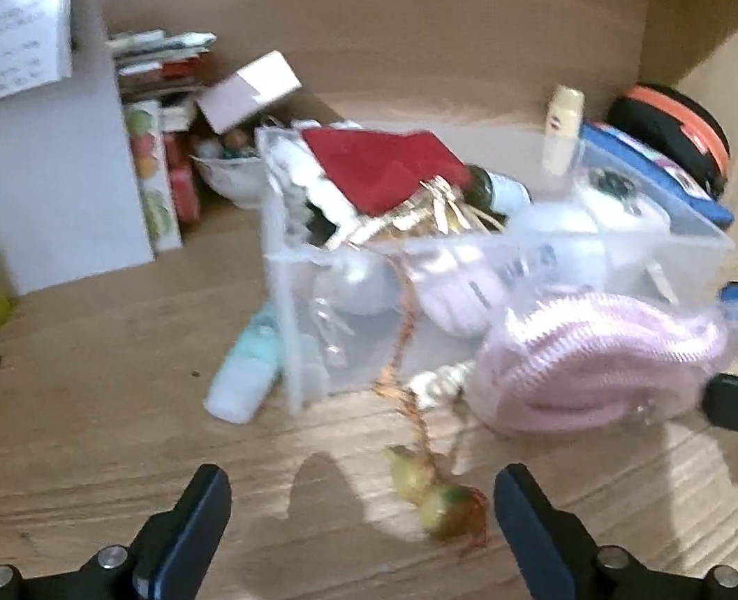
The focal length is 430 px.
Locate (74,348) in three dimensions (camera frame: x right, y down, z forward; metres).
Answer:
(-0.170, 0.022, 0.204)

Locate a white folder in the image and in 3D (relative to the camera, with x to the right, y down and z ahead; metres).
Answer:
[49,187], at (-0.208, -0.083, 0.219)

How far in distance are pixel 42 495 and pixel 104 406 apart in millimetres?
55

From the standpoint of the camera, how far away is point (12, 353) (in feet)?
0.652

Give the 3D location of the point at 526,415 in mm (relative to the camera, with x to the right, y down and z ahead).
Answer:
(60, 42, 150)

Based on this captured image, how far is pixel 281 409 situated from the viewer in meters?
0.178

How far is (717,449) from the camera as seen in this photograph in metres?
0.158

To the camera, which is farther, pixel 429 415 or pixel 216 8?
pixel 216 8

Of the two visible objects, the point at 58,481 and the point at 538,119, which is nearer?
the point at 58,481

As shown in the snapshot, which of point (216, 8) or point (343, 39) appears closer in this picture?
point (216, 8)

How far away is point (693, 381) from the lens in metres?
0.135

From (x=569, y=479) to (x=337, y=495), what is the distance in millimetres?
95

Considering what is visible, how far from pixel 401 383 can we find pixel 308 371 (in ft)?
0.154

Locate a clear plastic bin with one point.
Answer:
(683,242)

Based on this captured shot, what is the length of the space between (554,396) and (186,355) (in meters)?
0.171

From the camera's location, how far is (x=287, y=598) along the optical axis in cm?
11.3

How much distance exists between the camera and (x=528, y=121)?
43.9 centimetres

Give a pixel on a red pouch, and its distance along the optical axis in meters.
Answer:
(384, 169), 0.168 meters

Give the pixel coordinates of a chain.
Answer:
(446, 508)

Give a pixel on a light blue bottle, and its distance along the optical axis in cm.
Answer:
(251, 367), 18.1 cm

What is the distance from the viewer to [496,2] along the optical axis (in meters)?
0.347

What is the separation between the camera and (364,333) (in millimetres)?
164
